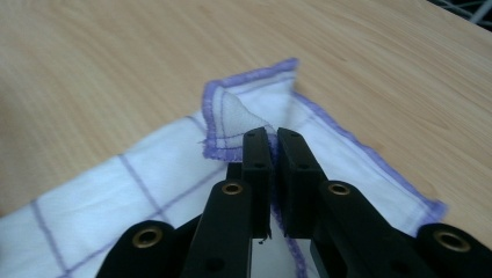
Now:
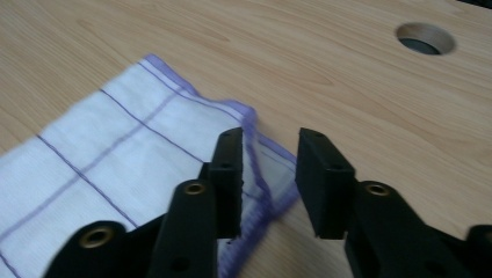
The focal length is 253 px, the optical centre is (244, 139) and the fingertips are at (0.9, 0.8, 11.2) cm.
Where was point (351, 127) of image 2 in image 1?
[469, 176]
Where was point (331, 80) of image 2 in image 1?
[447, 124]
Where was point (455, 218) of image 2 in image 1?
out of view
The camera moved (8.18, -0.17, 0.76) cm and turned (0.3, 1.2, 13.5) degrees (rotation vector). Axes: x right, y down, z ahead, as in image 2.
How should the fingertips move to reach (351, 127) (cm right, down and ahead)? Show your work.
Same point in image 1: (469, 176)
Lens distortion: small
With the camera's turn undone = (469, 176) rotated by (-0.3, -1.2, -13.5) degrees = (462, 125)
Parallax in x = 462 − 351 = 111 px
Pixels from centre = 462 − 244 = 218 px
Depth = (focal length × move right − pixels from centre × move ahead) / parallax = (253 × 8.18 − 218 × 0.76) / 111 = (2069.54 − 165.68) / 111 = 1903.86 / 111 = 17.2 cm
Right of the camera = (x − centre x) × depth / focal length = (351 − 244) × 17.2 / 253 = 7.3 cm
Down from the camera = (y − centre y) × depth / focal length = (127 − 139) × 17.2 / 253 = -0.8 cm
From the fingertips = (right, down, depth) − fingertips = (7.3, -0.8, 17.2) − (0.9, 0.8, 11.2) = (6.4, -1.6, 6.0) cm
Between the fingers? no
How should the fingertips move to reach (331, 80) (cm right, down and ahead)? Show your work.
Same point in image 1: (447, 124)
Lens distortion: small
With the camera's turn undone = (447, 124) rotated by (-0.3, -1.2, -13.5) degrees = (430, 80)
Parallax in x = 430 − 331 = 99 px
Pixels from centre = 430 − 244 = 186 px
Depth = (focal length × move right − pixels from centre × move ahead) / parallax = (253 × 8.18 − 186 × 0.76) / 99 = (2069.54 − 141.36) / 99 = 1928.18 / 99 = 19.5 cm
Right of the camera = (x − centre x) × depth / focal length = (331 − 244) × 19.5 / 253 = 6.7 cm
Down from the camera = (y − centre y) × depth / focal length = (80 − 139) × 19.5 / 253 = -4.5 cm
From the fingertips = (right, down, depth) − fingertips = (6.7, -4.5, 19.5) − (0.9, 0.8, 11.2) = (5.8, -5.3, 8.3) cm
Between the fingers? no
